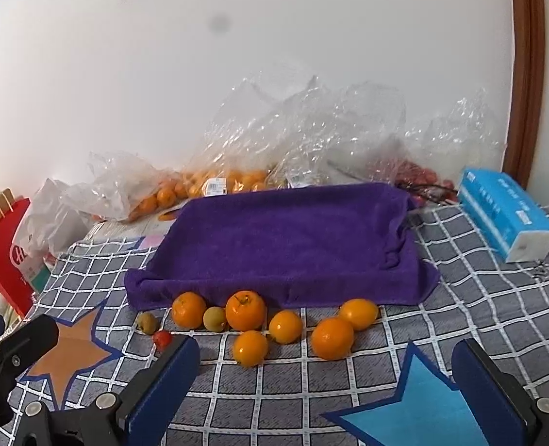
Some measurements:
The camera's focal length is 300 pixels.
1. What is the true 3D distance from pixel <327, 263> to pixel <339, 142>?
About 0.196 meters.
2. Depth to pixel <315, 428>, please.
About 0.193 meters.
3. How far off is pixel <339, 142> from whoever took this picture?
About 0.444 meters.
